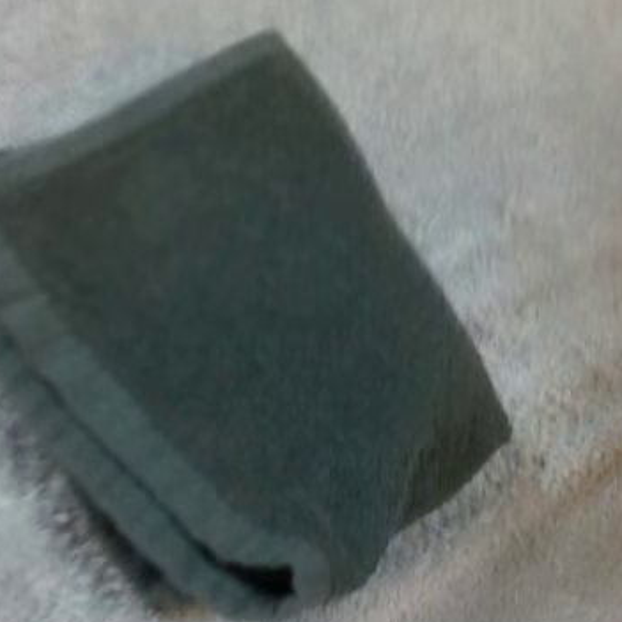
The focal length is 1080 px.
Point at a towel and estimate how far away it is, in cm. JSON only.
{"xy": [252, 376], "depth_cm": 33.1}
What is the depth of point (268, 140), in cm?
36.5
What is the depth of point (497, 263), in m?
0.425
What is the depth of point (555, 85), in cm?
48.9
